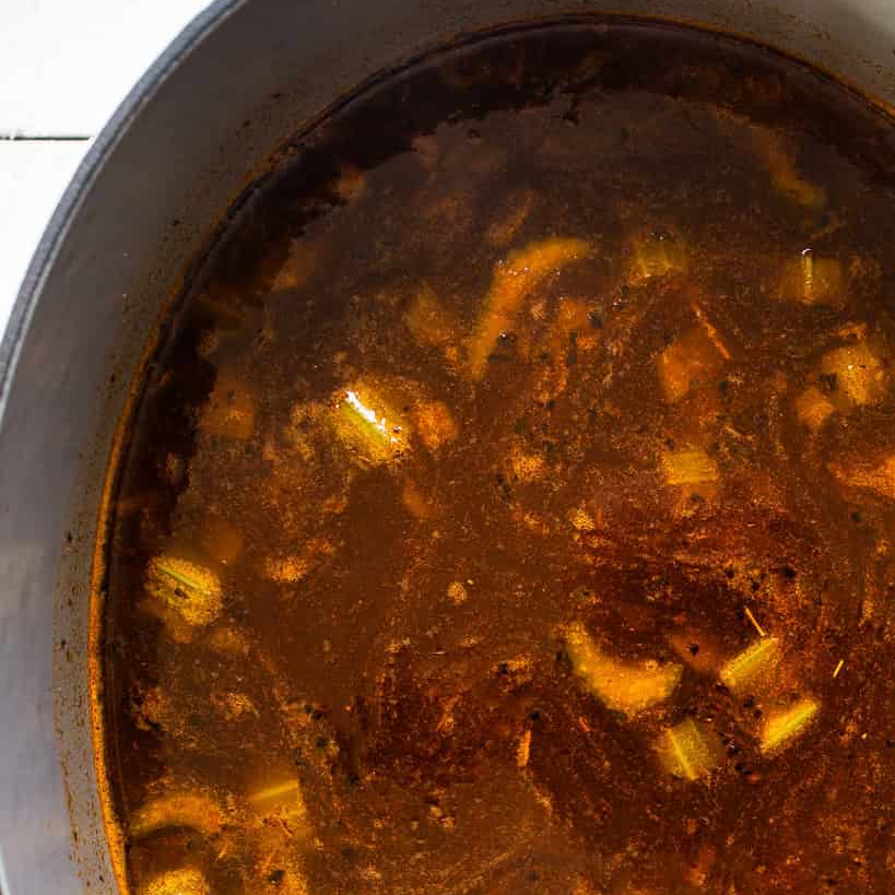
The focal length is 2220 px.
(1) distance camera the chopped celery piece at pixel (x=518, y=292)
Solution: Approx. 0.414 m.
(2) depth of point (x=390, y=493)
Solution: Approx. 0.414 m.
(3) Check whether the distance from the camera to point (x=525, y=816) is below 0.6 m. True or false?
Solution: True.
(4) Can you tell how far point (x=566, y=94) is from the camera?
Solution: Approx. 0.419 m.
